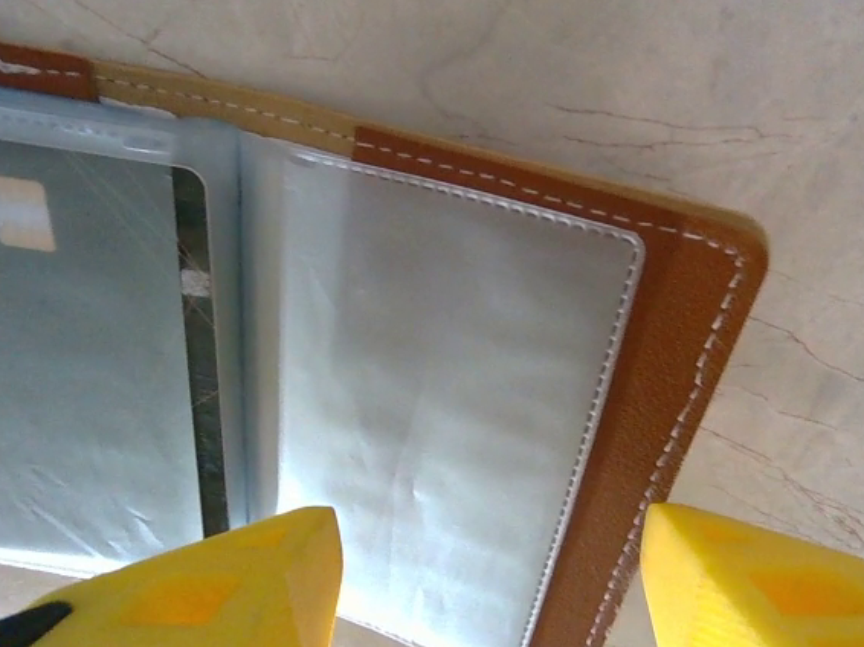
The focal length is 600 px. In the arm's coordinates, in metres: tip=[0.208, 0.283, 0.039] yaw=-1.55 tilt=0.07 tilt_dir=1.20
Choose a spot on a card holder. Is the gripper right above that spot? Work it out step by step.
Card holder: at (489, 337)
Spot straight below the gripper: (493, 479)
Offset right in the picture ≈ 0.000 m
Offset up in the picture ≈ 0.028 m
Picture right, in the arm's axes = (cos(yaw), sin(yaw)) = (cos(-1.55), sin(-1.55)) = (0.021, -1.000)
Picture up, in the arm's axes = (-sin(yaw), cos(yaw)) = (1.000, 0.021)
Move = offset right × picture right + offset up × picture up = 0.000 × (0.021, -1.000) + 0.028 × (1.000, 0.021) = (0.028, 0.001) m
New position = tip + move = (0.208, 0.283) + (0.028, 0.001) = (0.236, 0.284) m
Distance to move = √(0.028² + 0.001²) = 0.028 m
Lined up (within 0.02 m)? 0.028 ≥ 0.02, so no
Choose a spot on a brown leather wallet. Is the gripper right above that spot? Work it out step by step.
Brown leather wallet: at (702, 273)
Spot straight below the gripper: (493, 479)
Offset right in the picture ≈ 0.030 m
Offset up in the picture ≈ 0.039 m
Picture right, in the arm's axes = (cos(yaw), sin(yaw)) = (cos(-1.55), sin(-1.55)) = (0.021, -1.000)
Picture up, in the arm's axes = (-sin(yaw), cos(yaw)) = (1.000, 0.021)
Move = offset right × picture right + offset up × picture up = 0.030 × (0.021, -1.000) + 0.039 × (1.000, 0.021) = (0.040, -0.029) m
New position = tip + move = (0.208, 0.283) + (0.040, -0.029) = (0.248, 0.254) m
Distance to move = √(0.040² + (-0.029)²) = 0.049 m
Lined up (within 0.02 m)? 0.049 ≥ 0.02, so no
